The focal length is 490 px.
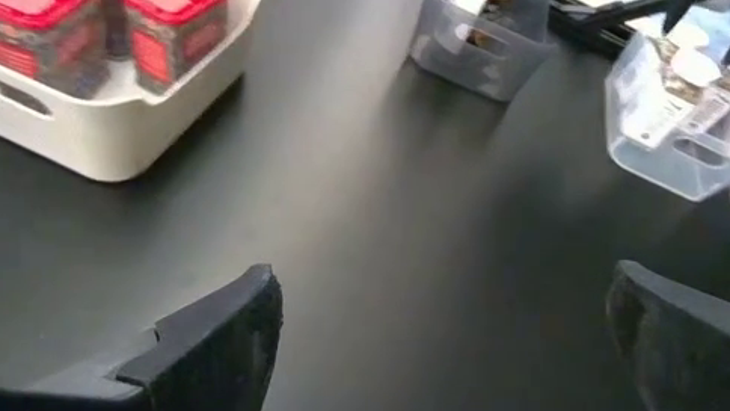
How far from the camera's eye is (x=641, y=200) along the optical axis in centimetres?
48.6

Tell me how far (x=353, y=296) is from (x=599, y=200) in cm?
28.1

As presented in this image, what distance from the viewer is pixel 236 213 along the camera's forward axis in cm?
35.1

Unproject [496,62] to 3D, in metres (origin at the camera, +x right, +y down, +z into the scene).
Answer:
(0.131, -0.142, 0.477)

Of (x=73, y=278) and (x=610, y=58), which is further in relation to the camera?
(x=610, y=58)

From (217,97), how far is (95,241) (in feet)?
0.507

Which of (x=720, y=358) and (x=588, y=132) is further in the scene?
(x=588, y=132)

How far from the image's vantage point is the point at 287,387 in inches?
11.44

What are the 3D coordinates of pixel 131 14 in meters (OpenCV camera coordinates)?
(-0.157, -0.129, 0.339)

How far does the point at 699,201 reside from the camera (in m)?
0.512

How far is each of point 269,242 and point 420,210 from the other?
0.125 metres

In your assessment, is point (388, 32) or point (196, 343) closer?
point (196, 343)

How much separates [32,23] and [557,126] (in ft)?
1.518

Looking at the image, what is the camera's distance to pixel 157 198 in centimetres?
34.2

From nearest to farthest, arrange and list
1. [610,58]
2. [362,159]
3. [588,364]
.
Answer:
[588,364] → [362,159] → [610,58]

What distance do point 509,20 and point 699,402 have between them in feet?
1.848

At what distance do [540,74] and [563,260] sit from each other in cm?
26.6

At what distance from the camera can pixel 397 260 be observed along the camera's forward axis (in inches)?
14.29

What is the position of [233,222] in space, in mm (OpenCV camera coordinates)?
(-91, 12, 345)

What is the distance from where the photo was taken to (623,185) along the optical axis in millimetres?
493

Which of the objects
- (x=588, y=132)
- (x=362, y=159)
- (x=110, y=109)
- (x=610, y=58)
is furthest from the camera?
(x=610, y=58)

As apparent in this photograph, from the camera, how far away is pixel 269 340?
0.097 m

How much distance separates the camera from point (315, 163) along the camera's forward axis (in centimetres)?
39.7
